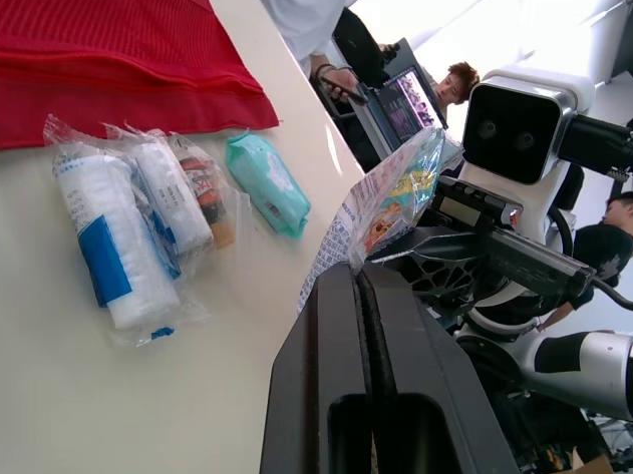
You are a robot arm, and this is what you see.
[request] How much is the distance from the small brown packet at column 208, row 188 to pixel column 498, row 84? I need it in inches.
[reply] 7.3 inches
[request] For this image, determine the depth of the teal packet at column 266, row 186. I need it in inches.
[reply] 13.5 inches
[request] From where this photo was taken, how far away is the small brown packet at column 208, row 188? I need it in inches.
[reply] 10.5 inches
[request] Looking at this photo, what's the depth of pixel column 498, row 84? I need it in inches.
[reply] 6.5 inches
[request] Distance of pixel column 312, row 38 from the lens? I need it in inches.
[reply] 47.4 inches
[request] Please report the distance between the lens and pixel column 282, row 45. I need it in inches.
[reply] 25.5 inches
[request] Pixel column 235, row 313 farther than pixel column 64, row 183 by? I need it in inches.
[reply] 3.1 inches
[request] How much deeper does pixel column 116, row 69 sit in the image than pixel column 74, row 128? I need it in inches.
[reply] 1.5 inches
